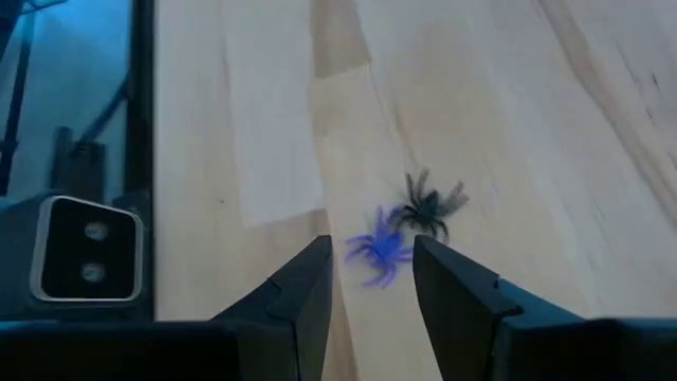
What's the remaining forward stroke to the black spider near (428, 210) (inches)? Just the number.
1.6
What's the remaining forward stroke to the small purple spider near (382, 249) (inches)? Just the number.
1.4
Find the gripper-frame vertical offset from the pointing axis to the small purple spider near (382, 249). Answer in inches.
down by 0.8
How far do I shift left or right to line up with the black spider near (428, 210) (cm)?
right by 2.6
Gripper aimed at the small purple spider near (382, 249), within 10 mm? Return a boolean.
False
